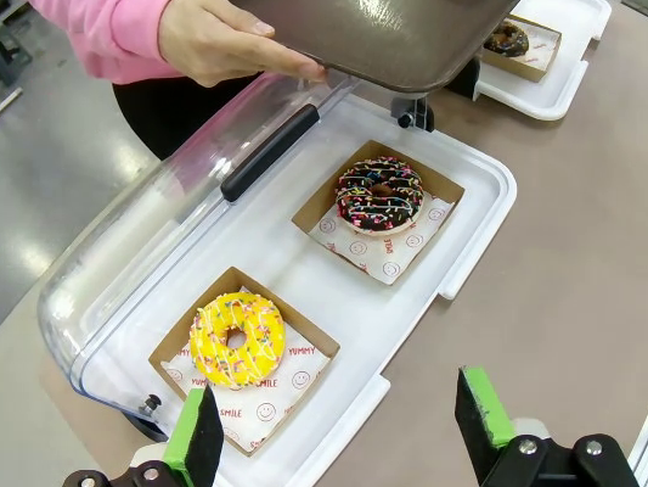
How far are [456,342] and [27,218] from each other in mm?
2153

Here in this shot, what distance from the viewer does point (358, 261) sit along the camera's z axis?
44.4cm

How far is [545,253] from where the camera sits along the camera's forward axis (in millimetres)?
444

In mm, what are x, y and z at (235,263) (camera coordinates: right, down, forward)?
(-96, 22, 469)

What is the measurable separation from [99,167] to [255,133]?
76.74 inches

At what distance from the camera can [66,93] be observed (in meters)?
2.304

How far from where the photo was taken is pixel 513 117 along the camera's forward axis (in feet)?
1.788

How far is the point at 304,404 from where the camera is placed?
0.388 meters

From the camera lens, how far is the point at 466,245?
432 millimetres

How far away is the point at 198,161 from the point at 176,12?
0.428ft

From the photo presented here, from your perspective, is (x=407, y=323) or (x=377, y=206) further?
(x=377, y=206)

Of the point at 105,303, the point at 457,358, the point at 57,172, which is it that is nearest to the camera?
the point at 105,303

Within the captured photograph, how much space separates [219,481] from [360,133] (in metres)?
0.425

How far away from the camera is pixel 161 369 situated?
1.314 ft

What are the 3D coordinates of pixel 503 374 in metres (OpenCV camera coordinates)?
(0.174, 0.126, 0.388)

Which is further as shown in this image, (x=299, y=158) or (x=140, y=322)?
(x=299, y=158)

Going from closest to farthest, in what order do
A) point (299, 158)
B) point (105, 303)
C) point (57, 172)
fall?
point (105, 303), point (299, 158), point (57, 172)

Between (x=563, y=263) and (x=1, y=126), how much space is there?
3119 millimetres

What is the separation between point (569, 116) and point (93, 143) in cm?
216.5

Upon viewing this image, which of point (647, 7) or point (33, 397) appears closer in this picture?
point (33, 397)

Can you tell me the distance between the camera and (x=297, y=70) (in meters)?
0.303

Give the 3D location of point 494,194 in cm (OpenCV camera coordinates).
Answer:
(19.1, -5.6, 46.7)

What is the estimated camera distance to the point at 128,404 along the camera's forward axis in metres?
0.376
